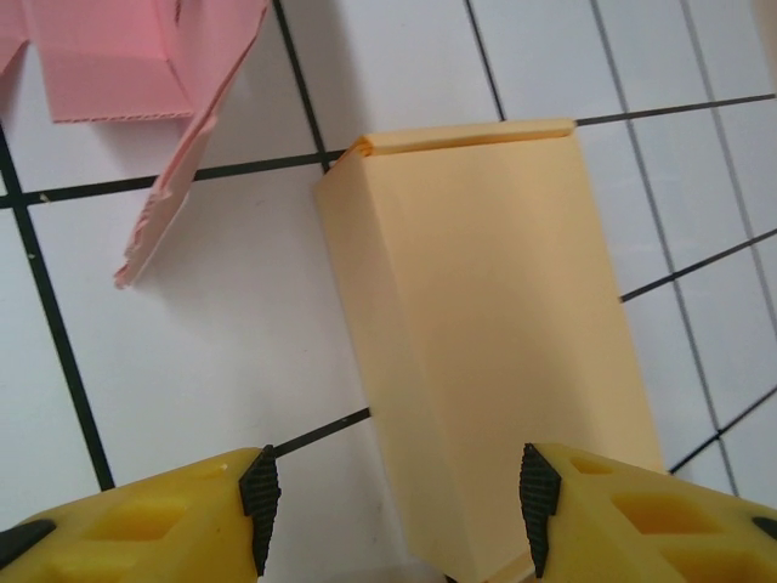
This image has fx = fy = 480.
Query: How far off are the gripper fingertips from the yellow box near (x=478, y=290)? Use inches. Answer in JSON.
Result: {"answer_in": 3}
